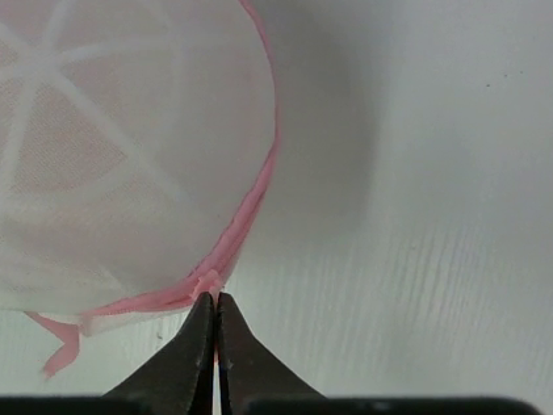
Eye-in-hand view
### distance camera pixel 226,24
About 174 mm from the camera.

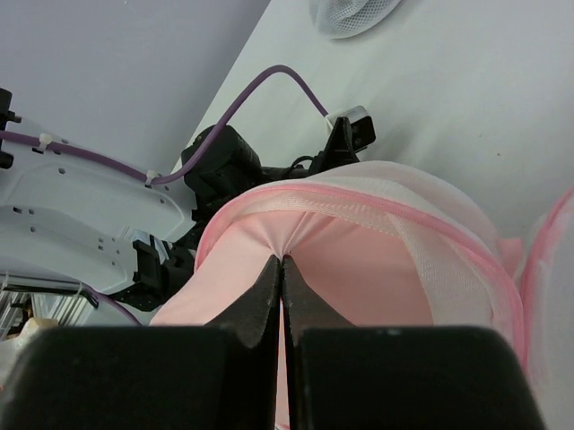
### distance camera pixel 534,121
About 336 mm from the camera.

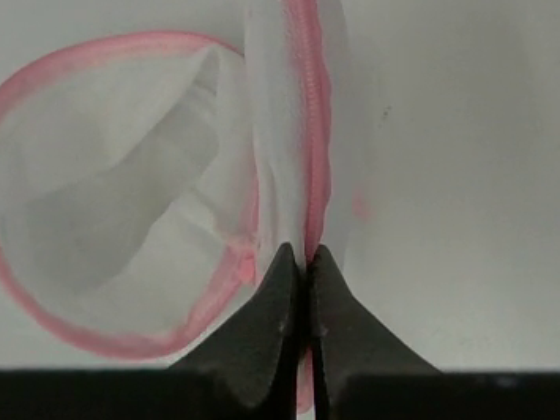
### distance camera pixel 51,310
About 379 mm from the camera.

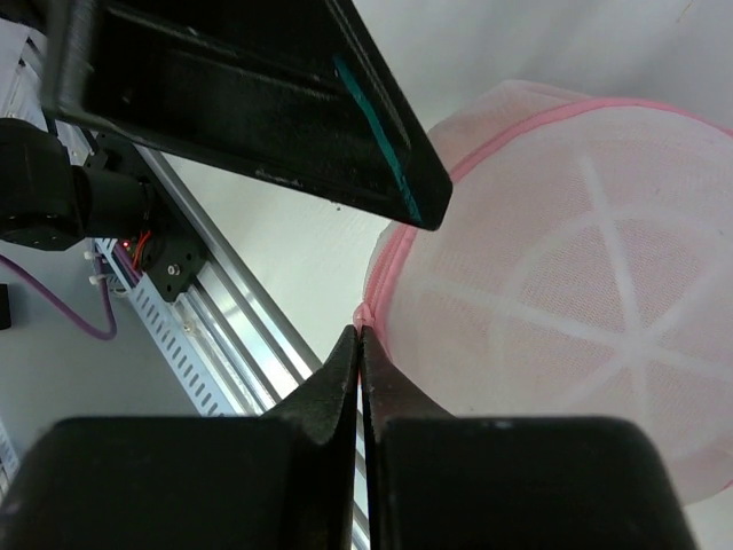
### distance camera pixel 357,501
About 97 mm from the camera.

